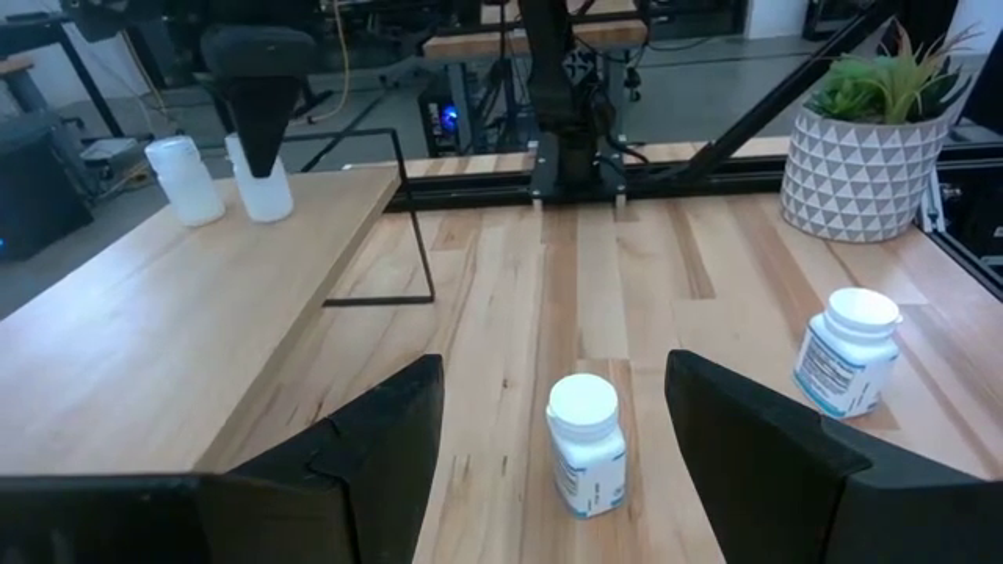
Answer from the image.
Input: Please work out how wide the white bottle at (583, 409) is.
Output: 1.6 inches
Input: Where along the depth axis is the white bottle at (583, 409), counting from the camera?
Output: 11.3 inches
